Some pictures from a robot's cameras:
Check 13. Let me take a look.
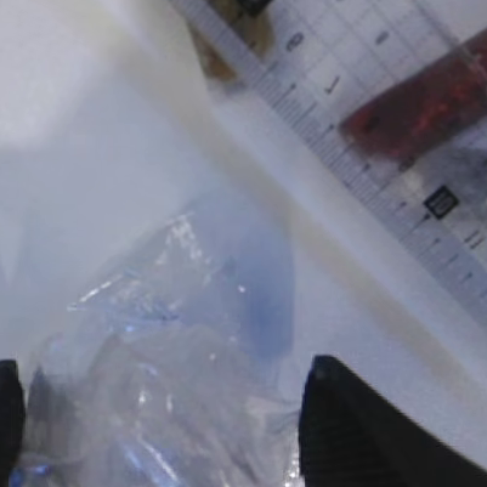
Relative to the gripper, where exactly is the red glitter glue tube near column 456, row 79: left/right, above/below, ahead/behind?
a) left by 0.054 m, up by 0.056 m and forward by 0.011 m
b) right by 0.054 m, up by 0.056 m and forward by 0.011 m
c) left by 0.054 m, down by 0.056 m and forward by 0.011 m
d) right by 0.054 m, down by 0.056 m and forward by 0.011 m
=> b)
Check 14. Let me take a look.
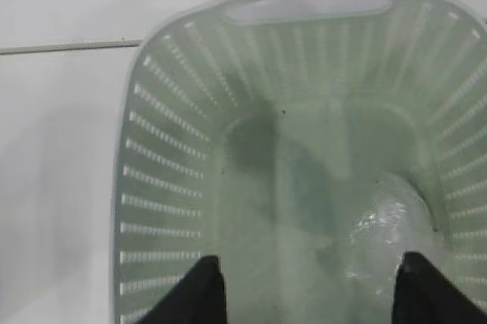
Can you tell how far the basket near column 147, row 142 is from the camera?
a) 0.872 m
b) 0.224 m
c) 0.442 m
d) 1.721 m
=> b)
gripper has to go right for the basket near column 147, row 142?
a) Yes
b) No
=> b)
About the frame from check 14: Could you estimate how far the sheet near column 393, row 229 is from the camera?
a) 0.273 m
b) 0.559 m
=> a)
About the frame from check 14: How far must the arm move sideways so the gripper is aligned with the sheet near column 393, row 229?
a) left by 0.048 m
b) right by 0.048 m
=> b)
